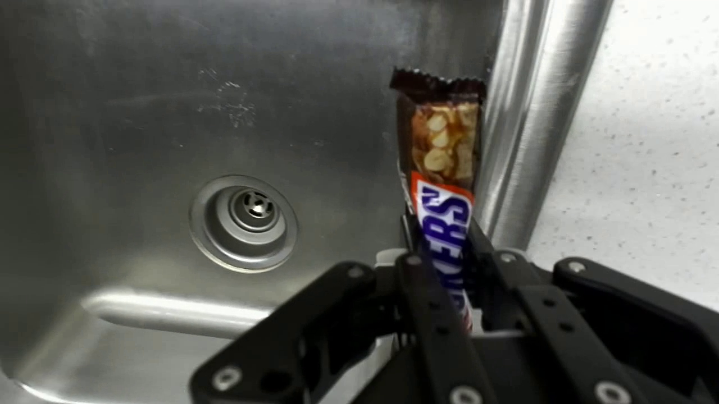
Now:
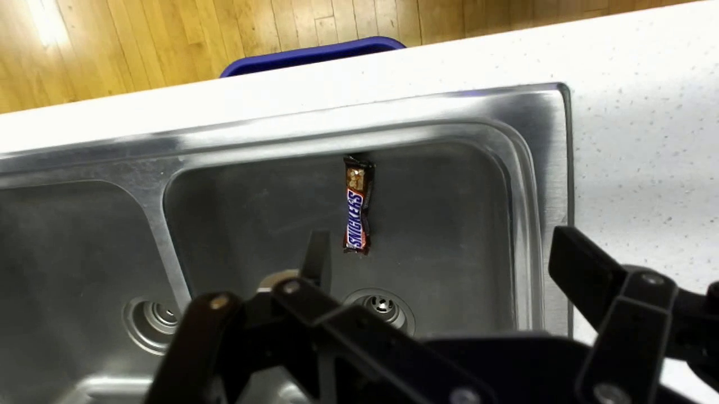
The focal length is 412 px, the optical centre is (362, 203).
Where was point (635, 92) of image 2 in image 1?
out of view
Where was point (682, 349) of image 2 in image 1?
on the gripper
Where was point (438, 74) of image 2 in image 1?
out of view
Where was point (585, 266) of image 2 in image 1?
on the gripper
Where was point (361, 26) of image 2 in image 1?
out of view
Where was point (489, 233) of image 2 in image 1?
hidden
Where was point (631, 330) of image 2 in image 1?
on the gripper
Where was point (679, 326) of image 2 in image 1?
on the gripper
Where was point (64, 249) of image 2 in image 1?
out of view
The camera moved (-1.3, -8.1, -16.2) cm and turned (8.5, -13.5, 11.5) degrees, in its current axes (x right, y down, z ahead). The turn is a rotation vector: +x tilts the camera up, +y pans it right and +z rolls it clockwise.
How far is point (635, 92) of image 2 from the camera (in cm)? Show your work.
In image 1: out of view, so can't triangulate
Depth ~ 32.1 cm
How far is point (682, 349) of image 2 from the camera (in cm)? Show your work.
In image 1: it moves with the camera, so can't triangulate
Depth ~ 11.5 cm
